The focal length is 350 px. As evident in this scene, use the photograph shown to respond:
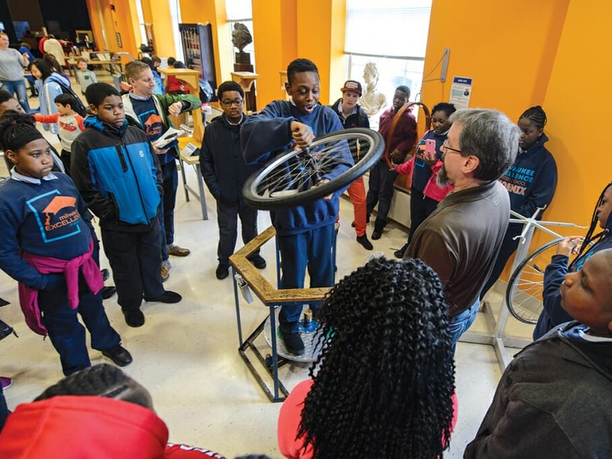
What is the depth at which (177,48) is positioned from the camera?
10491mm

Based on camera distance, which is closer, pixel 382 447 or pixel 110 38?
pixel 382 447

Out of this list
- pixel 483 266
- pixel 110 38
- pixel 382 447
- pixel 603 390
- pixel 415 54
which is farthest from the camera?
pixel 110 38

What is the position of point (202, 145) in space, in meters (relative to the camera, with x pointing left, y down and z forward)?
(0.84, -0.68, 2.80)

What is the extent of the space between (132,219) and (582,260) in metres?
2.36

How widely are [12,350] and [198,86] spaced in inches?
149

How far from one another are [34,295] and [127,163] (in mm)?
886

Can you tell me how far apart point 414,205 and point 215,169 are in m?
1.87

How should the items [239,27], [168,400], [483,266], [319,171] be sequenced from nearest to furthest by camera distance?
[483,266] → [319,171] → [168,400] → [239,27]

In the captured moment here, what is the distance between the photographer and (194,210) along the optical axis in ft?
14.6

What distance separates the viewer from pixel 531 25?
8.18 feet

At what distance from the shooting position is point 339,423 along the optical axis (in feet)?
2.17

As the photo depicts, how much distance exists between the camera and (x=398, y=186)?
3.95 meters

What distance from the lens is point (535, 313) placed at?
112 inches

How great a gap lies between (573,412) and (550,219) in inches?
88.7

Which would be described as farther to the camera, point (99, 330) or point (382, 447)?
point (99, 330)

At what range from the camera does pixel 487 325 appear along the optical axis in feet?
8.97

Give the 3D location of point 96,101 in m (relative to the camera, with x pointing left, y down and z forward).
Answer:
(1.25, -0.76, 2.02)

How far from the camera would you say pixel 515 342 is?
8.25 ft

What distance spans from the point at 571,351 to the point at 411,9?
3.81 metres

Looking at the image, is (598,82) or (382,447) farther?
(598,82)

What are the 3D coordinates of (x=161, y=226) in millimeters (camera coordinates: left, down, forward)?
(1140, -24, 2698)

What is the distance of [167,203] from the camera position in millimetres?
3264
